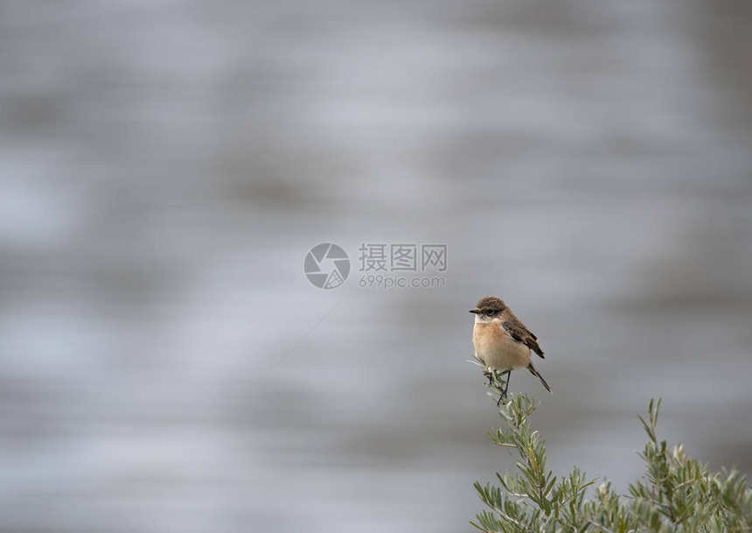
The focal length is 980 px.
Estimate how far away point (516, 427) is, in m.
0.650
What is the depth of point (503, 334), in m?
0.933
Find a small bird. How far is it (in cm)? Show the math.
Pixel: (503, 340)
Opposite edges: (478, 300), (552, 393)
Size in pixels = √((552 − 478)² + (393 − 300)²) = 119 px
True size ≈ 11.3 cm
Distance from the camera = focal length × true size ÷ size in pixels = 980 × 11.3 ÷ 119 = 93.1 cm
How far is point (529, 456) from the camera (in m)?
0.628
